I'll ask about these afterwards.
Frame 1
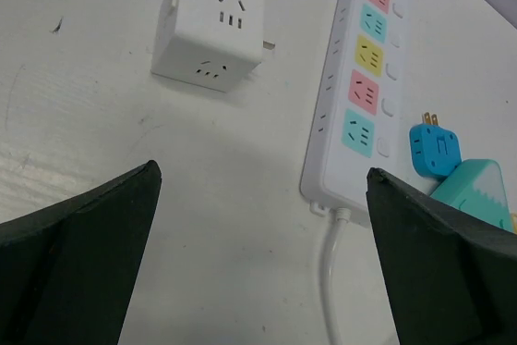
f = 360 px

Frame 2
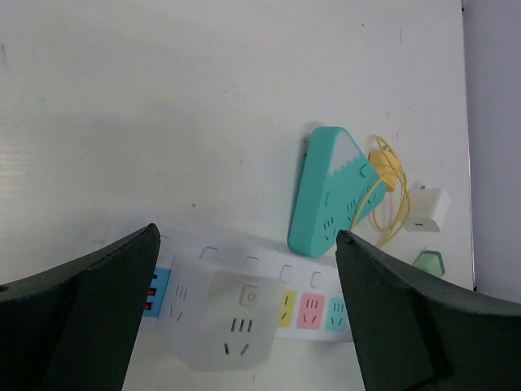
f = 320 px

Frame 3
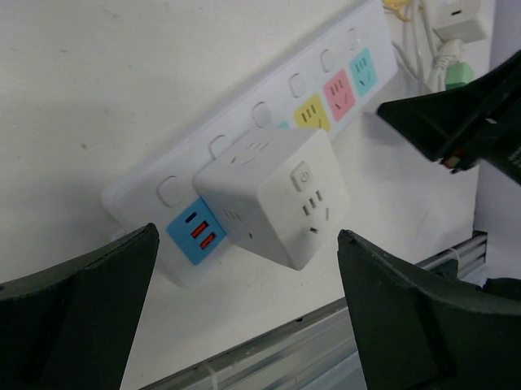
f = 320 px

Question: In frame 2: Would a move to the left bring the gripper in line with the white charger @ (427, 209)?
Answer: no

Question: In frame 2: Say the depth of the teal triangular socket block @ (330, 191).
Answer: It's roughly 0.318 m from the lens.

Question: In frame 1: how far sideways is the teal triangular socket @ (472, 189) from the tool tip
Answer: Looks like 0.195 m right.

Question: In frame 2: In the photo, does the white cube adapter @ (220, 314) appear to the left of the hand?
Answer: yes

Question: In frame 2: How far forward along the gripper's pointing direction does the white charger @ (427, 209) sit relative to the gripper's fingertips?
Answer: Around 0.188 m to go.

